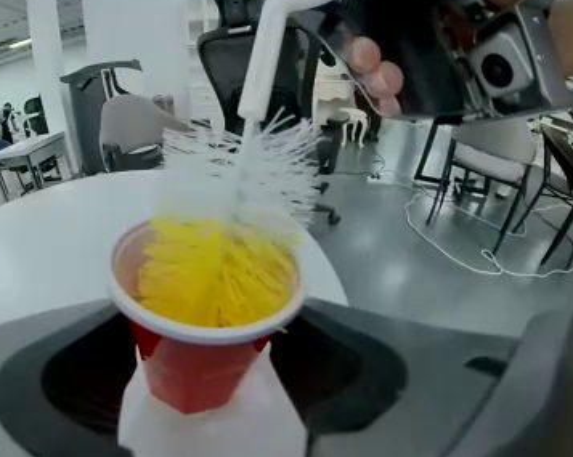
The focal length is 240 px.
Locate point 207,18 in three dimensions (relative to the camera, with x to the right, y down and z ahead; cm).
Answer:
(-74.6, -243.2, 204.6)

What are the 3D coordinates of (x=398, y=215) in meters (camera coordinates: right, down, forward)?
(0.751, -0.067, 1.662)

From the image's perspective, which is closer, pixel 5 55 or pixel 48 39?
pixel 48 39

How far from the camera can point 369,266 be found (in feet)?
4.182

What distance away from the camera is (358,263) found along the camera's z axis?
1.289m

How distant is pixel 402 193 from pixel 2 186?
3.371 m

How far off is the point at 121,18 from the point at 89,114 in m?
1.728

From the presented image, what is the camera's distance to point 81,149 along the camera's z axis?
145.8cm

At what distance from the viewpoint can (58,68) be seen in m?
1.274

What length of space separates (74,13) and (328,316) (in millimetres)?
5615

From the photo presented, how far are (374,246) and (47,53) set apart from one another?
10.189 feet

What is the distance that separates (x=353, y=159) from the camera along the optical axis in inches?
97.98

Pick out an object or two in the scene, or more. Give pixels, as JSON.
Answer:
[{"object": "bristles", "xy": [230, 250]}, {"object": "cup", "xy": [203, 332]}]

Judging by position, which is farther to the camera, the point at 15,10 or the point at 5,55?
the point at 5,55

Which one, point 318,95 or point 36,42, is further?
point 318,95

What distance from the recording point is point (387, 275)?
1.243m

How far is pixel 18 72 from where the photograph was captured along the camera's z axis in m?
2.327

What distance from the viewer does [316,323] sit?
0.287 ft
